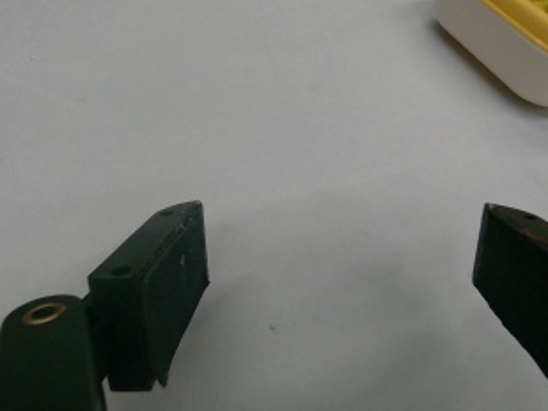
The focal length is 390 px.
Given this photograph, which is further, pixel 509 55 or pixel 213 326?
pixel 509 55

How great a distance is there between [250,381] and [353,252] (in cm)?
6.4

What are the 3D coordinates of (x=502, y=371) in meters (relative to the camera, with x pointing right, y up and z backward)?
(0.084, -0.061, -0.134)

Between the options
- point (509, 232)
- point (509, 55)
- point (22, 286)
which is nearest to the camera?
point (509, 232)

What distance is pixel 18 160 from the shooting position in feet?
0.513

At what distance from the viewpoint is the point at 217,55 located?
0.232m

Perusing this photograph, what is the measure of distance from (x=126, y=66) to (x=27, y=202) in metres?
0.114

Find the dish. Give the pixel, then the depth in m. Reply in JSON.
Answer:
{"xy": [538, 71], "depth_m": 0.196}

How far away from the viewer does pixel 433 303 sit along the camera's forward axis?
0.148 m

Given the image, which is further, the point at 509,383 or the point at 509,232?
the point at 509,383

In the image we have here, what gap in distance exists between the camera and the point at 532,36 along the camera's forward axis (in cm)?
18.8

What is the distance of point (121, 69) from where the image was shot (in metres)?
0.225

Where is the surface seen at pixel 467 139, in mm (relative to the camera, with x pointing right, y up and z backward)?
(105, 36, -200)

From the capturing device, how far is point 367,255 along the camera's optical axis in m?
0.159

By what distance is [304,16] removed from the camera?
263 millimetres

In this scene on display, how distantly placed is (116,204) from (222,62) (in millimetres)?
112

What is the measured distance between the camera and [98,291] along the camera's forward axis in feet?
0.219

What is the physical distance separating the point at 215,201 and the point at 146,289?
0.352 feet
